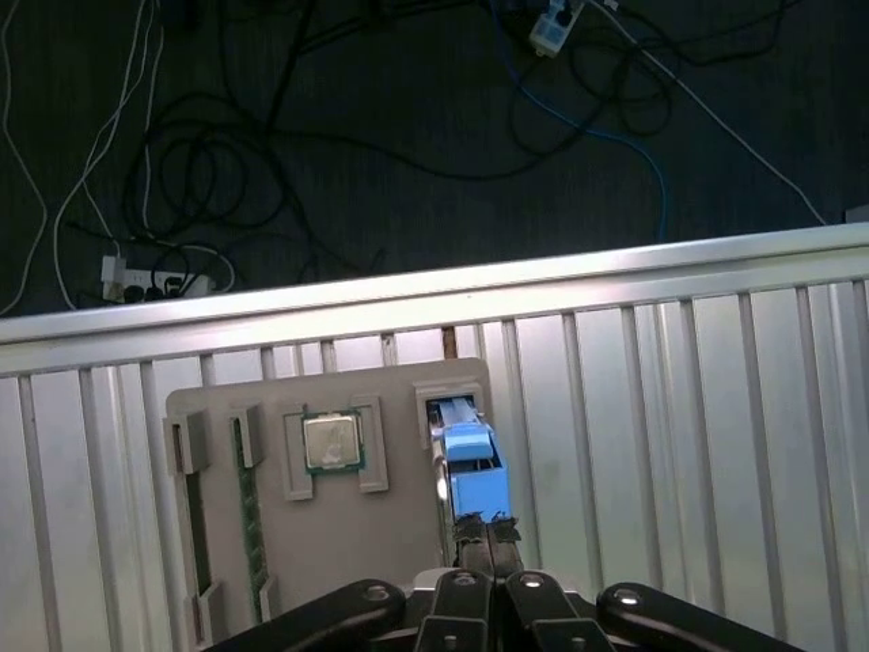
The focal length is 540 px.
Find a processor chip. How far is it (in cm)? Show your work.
Location: (333, 448)
Opposite edges: (330, 413), (335, 470)
Apparent span = √((335 - 330)² + (470 - 413)²) = 57 px
Actual span ≈ 3.5 cm
Distance = focal length · actual span / apparent span = 540 · 3.5 / 57 = 33.2 cm
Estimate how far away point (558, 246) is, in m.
1.161
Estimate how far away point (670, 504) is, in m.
0.353
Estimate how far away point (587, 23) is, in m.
1.162
